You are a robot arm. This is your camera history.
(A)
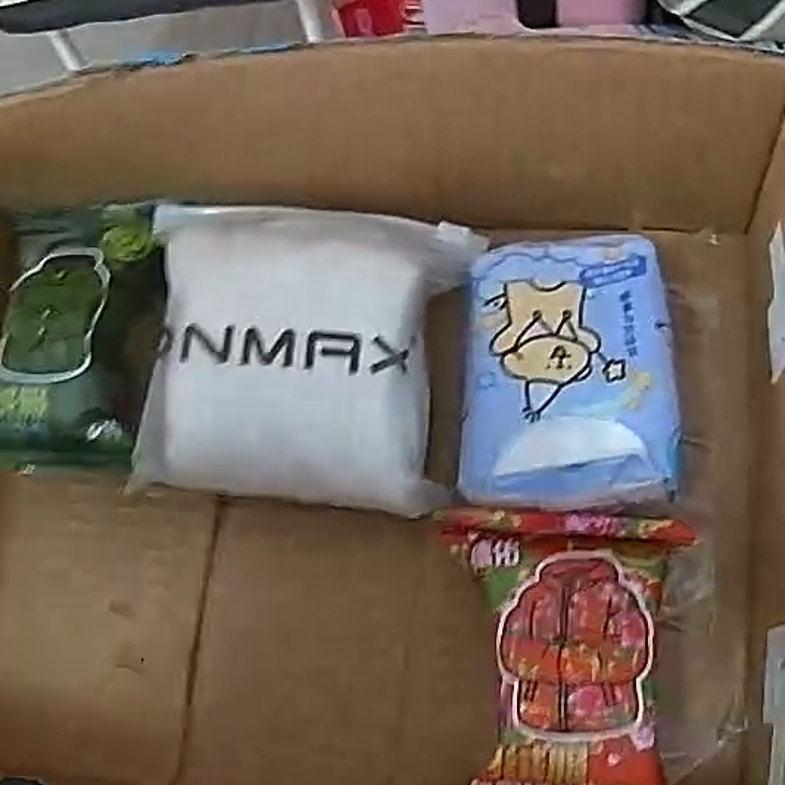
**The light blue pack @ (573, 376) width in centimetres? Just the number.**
6.9

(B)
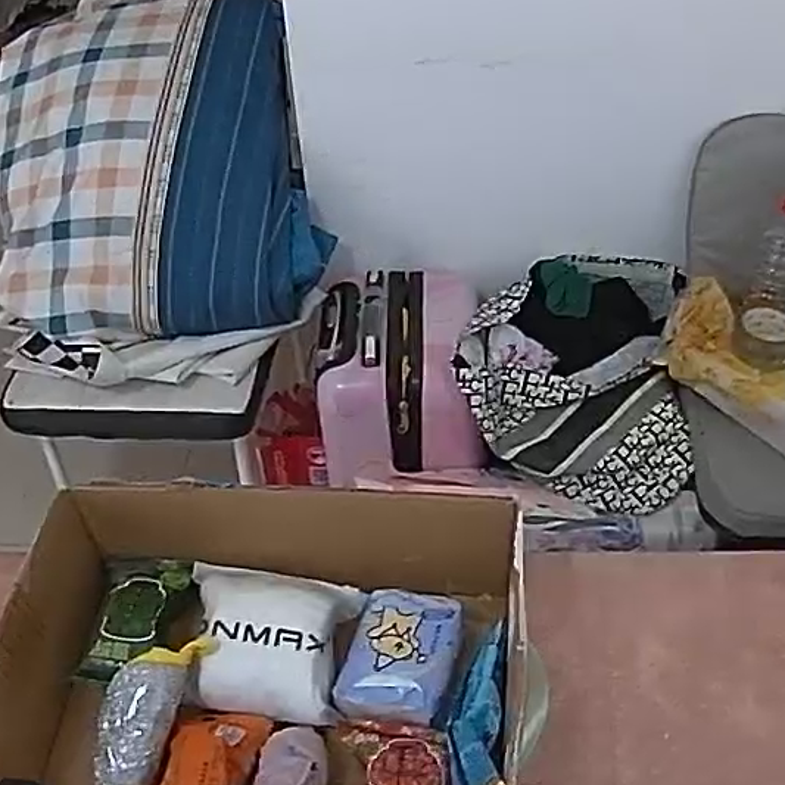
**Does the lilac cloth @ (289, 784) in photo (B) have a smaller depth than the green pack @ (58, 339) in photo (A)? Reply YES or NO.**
NO

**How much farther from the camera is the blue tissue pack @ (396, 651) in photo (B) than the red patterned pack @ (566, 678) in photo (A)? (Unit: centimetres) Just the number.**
33.7

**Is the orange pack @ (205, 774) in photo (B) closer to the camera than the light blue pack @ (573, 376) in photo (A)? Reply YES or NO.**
NO

